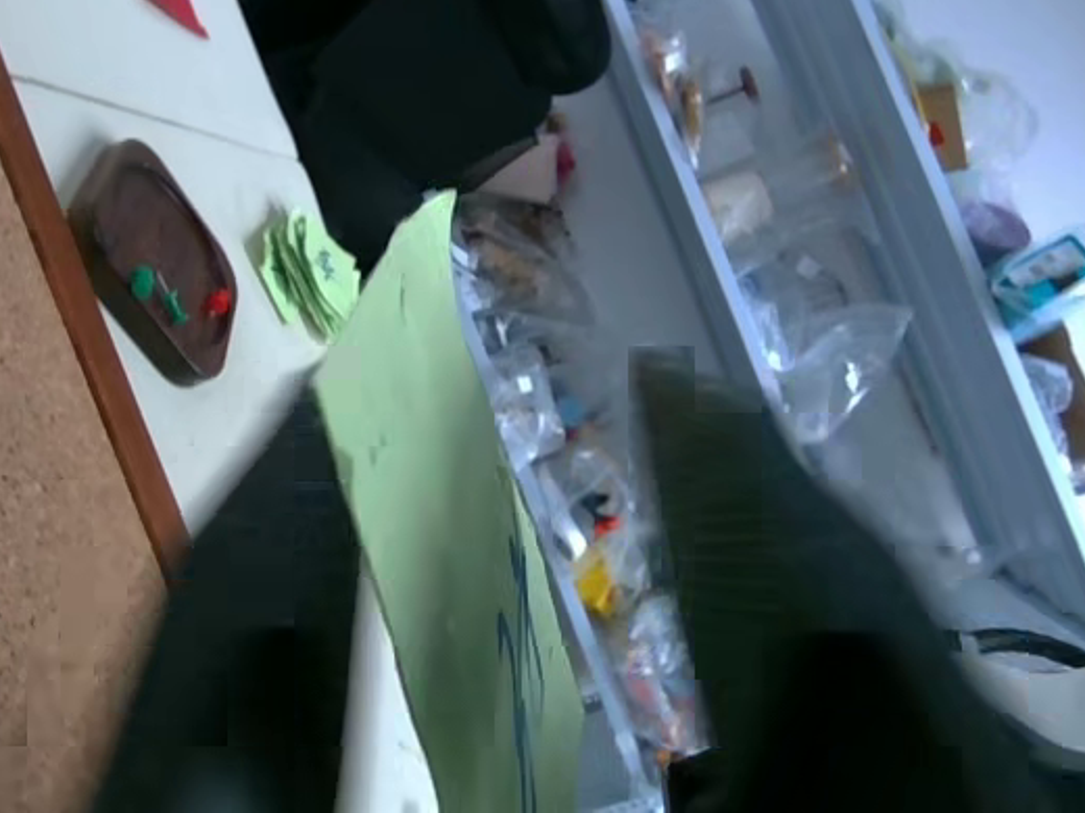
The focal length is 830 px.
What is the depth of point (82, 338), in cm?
25.5
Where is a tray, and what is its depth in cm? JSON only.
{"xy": [155, 263], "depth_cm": 31.5}
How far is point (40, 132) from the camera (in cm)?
29.0
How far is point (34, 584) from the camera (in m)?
0.204
